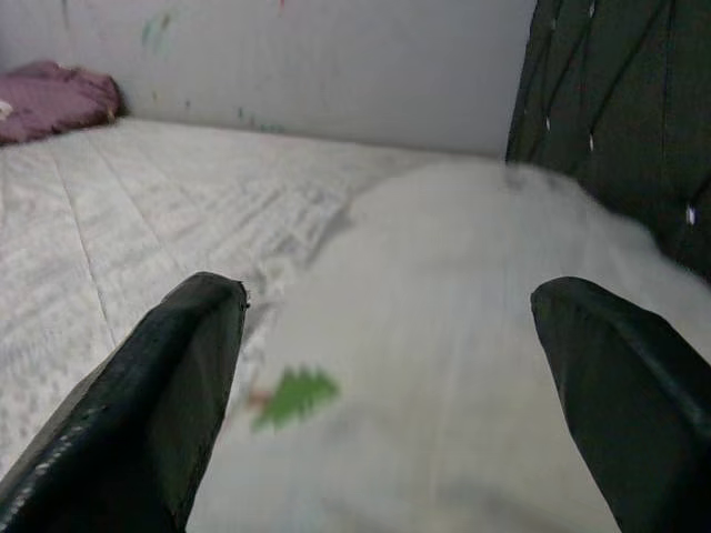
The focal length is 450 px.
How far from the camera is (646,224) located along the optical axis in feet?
1.396

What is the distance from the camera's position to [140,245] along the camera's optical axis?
636mm

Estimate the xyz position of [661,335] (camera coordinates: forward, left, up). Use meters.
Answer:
(0.072, -0.048, -0.012)

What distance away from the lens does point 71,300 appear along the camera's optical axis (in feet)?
1.633

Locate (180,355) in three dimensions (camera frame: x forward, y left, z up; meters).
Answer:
(0.067, 0.026, -0.014)

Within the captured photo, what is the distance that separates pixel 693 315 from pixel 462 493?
14.2 centimetres

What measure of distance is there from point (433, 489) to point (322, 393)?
6.7cm

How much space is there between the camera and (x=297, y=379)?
23.1cm

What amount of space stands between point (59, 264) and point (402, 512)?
0.566 m

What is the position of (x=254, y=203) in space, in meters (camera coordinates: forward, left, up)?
(0.826, 0.184, 0.106)

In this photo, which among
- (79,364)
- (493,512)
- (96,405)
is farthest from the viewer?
(79,364)

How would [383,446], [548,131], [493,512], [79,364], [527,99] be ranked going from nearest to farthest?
[493,512]
[383,446]
[79,364]
[548,131]
[527,99]

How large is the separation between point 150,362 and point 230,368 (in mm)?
33

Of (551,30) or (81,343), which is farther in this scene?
(551,30)

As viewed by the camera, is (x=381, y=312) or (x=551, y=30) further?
(x=551, y=30)

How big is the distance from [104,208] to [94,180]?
7.09 inches

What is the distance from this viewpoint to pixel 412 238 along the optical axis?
300 millimetres

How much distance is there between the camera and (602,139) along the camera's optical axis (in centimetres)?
56.6

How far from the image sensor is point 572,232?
0.942 feet

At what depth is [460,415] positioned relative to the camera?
18.7 centimetres

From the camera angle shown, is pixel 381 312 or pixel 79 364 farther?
pixel 79 364

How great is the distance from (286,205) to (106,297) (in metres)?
0.378

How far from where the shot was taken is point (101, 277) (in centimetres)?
55.1
